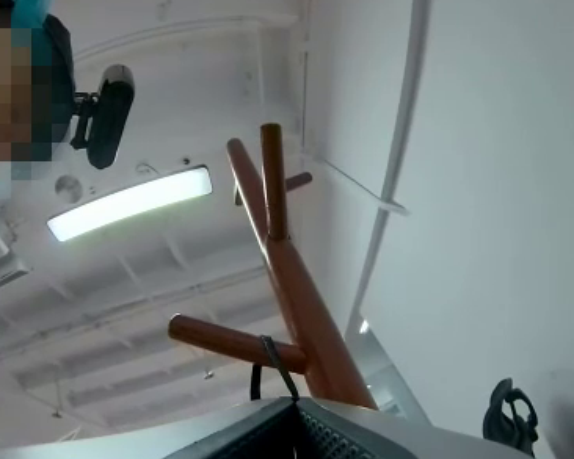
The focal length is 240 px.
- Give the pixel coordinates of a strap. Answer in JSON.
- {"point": [278, 362]}
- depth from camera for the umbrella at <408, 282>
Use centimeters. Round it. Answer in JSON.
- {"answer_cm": null}
